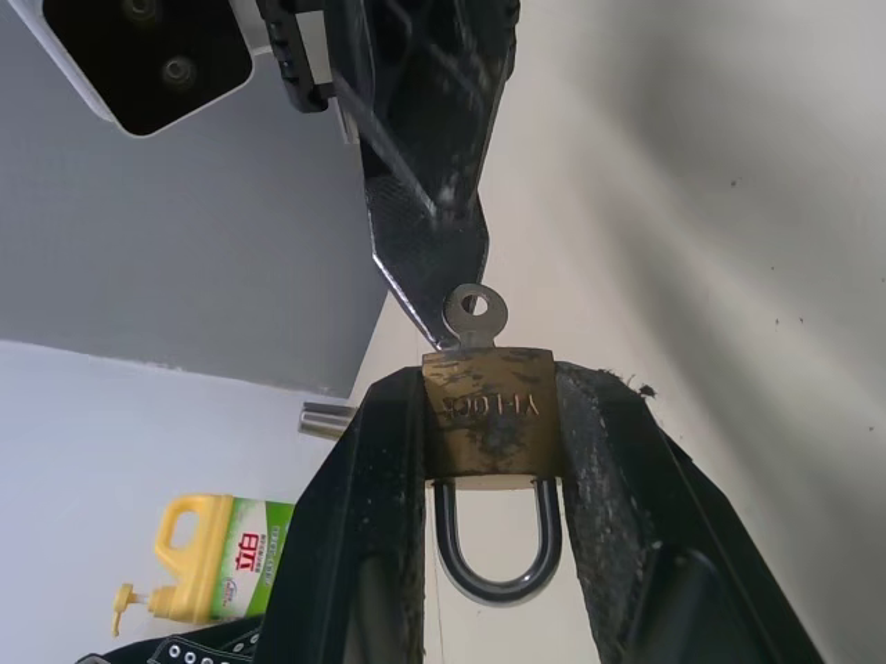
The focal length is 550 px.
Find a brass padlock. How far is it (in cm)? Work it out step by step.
Position in the image: (493, 422)
Endpoints: (489, 290), (498, 604)
Size in pixels = √((498 − 489)² + (604 − 290)²) = 314 px
Physical size ≈ 5.4 cm
Distance = focal length × physical size / size in pixels = 550 × 5.4 / 314 = 9.5 cm
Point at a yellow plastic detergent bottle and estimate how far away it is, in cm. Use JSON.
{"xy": [226, 567], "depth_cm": 48.0}
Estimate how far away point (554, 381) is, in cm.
9.4
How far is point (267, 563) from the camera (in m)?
0.493
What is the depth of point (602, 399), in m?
0.076
